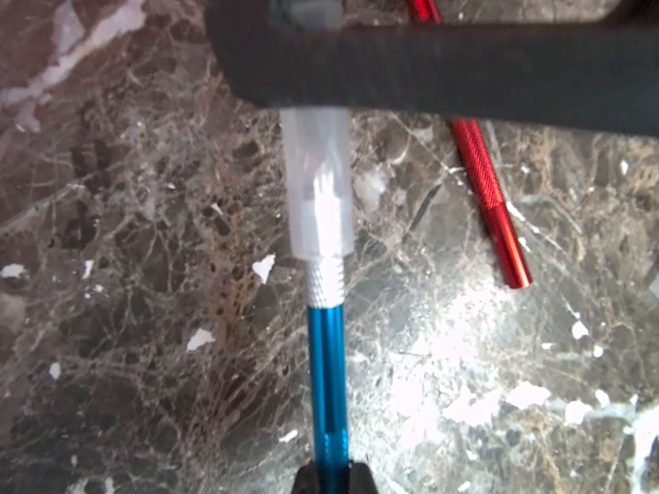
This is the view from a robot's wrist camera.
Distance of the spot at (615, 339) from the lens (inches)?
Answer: Approximately 5.5 in
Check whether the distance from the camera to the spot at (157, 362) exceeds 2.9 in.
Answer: Yes
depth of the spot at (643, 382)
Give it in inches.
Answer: Approximately 5.6 in
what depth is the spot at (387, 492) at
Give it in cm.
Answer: Approximately 12.9 cm
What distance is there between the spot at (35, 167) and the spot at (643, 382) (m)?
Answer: Approximately 0.211 m
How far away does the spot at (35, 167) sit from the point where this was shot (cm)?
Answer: Approximately 11.4 cm
